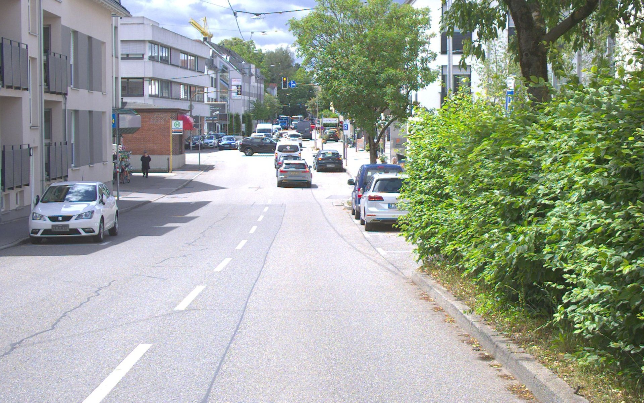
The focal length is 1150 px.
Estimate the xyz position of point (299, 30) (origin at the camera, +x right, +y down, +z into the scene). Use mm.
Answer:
(-828, -6589, 45781)

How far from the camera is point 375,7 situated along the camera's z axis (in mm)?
43475

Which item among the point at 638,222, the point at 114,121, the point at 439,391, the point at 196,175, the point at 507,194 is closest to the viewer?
the point at 638,222

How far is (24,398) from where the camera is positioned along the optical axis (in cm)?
783

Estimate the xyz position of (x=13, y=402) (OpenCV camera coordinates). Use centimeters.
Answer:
(-204, 136, 766)

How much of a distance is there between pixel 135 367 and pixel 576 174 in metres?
3.95

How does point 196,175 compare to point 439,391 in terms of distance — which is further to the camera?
point 196,175

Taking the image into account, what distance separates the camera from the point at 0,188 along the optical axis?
3090 cm

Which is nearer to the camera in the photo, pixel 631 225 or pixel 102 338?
pixel 631 225

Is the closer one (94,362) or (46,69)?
(94,362)

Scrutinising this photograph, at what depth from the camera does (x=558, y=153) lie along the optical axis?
23.9ft

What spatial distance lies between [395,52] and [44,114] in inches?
527

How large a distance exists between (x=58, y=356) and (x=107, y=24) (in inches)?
1520

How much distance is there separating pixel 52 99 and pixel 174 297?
2370 centimetres

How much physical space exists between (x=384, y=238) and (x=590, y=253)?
2200cm

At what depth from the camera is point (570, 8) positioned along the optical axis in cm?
1154

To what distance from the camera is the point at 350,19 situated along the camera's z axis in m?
44.1

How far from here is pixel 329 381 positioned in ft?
28.2

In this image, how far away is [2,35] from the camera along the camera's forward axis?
3098 centimetres

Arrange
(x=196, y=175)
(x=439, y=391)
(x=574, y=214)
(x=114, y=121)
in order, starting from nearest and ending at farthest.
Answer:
(x=574, y=214) < (x=439, y=391) < (x=114, y=121) < (x=196, y=175)

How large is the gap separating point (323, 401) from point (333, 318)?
4588 mm

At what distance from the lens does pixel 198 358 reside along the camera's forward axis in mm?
9548

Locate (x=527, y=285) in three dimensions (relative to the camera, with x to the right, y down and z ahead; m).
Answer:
(1.93, 0.81, 10.67)
